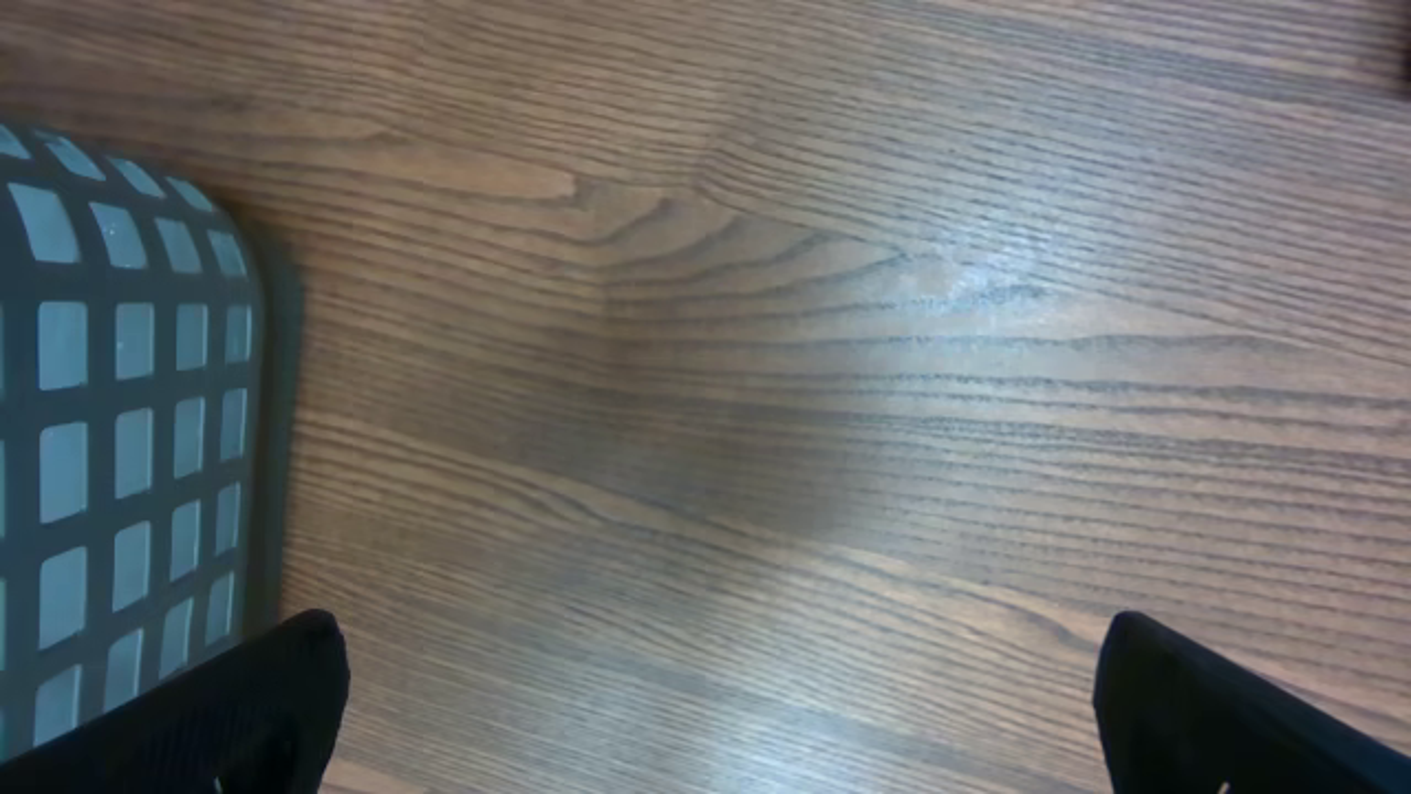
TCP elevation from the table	20.2 cm
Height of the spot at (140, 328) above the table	9.6 cm
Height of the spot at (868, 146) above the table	0.0 cm
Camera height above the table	29.2 cm
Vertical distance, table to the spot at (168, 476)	8.4 cm
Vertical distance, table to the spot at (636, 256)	0.0 cm
